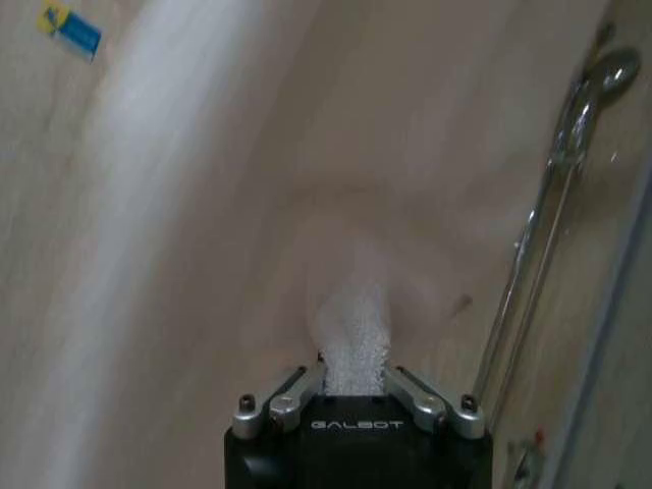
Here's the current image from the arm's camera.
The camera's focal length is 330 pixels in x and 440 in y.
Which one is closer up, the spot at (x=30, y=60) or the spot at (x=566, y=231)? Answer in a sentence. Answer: For the spot at (x=30, y=60) versus the spot at (x=566, y=231), closer to the camera is the spot at (x=30, y=60).
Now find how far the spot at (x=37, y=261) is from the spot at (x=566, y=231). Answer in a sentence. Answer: The 3D distance between the spot at (x=566, y=231) and the spot at (x=37, y=261) comes to 60.8 cm.
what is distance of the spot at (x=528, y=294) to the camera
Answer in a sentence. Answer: The distance from the camera to the spot at (x=528, y=294) is 41.3 cm.
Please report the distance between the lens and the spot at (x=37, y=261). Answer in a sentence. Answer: Measured from the camera, the spot at (x=37, y=261) is 34.8 cm away.
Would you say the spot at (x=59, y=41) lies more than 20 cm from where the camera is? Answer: Yes.
